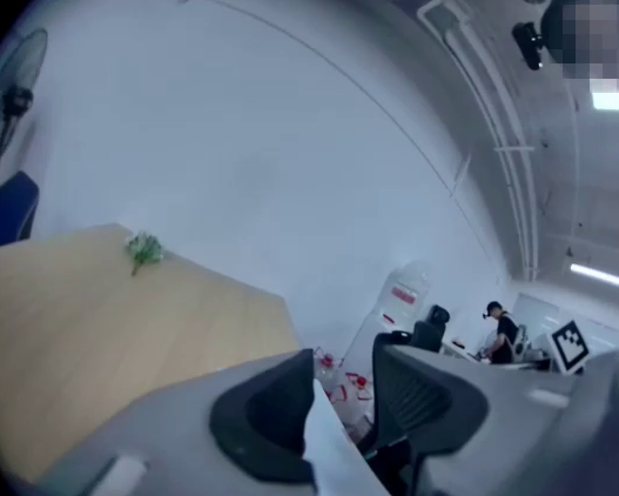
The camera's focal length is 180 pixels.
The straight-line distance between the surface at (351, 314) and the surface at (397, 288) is 334 millimeters.
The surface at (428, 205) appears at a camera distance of 991 millimeters.
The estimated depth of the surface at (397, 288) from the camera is 999 millimeters.
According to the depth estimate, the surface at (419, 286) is 917 millimeters from the camera.
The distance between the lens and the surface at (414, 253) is 1029 millimeters.
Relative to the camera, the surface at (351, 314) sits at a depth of 1001 millimeters.
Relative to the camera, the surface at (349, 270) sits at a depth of 947 millimeters.
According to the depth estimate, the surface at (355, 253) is 936 millimeters from the camera.
